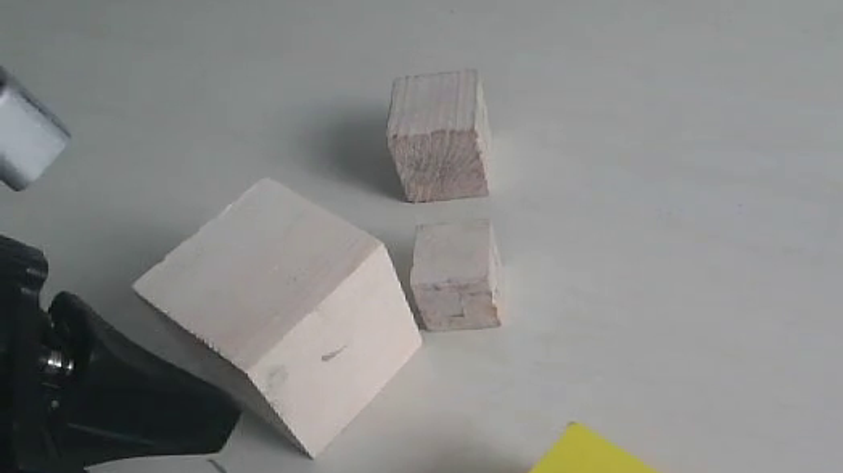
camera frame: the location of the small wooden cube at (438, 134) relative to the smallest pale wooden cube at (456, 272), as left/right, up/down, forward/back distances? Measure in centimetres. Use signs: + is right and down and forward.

[-1.2, -7.7, 4.0]

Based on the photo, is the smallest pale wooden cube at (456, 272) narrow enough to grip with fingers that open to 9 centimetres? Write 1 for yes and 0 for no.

1

